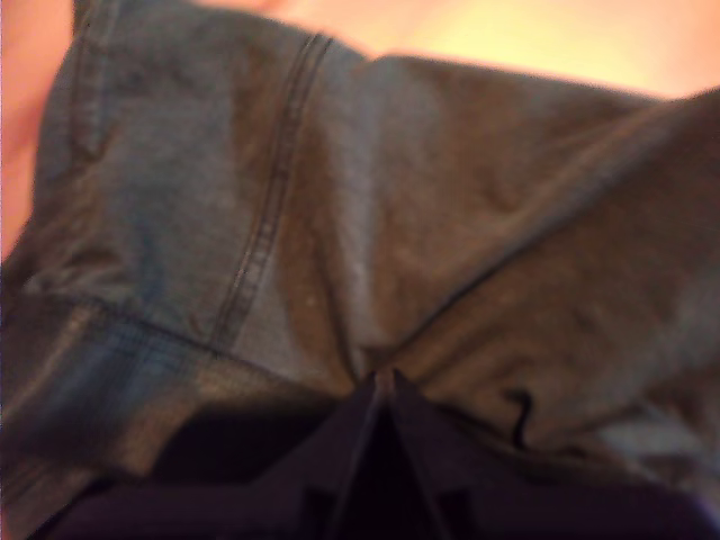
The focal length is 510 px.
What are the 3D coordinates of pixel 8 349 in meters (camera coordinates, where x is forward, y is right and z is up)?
(0.156, -0.111, -0.021)

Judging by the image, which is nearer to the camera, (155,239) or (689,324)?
(689,324)

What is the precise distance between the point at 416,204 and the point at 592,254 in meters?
0.046

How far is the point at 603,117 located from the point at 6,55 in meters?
0.197

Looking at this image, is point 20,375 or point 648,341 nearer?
point 648,341

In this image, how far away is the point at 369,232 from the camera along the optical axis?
0.138 meters

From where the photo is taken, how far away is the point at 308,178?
0.143 metres

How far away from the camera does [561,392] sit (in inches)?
4.71

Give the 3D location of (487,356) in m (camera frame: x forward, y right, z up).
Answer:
(0.128, 0.029, -0.019)

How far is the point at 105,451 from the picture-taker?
0.149 meters

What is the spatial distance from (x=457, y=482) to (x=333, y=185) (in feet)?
0.285

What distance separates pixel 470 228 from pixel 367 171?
0.108 ft

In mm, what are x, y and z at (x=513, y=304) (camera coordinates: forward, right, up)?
(128, 35, -6)

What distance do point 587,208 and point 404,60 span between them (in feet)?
0.211

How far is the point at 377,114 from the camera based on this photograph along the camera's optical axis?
0.142 meters

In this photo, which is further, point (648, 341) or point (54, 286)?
point (54, 286)

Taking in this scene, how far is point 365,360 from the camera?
0.442 ft

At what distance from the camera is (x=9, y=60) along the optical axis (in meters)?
0.177

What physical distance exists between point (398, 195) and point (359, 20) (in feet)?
0.173

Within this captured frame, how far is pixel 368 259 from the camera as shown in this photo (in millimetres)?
137

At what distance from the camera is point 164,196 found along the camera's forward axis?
15.3cm
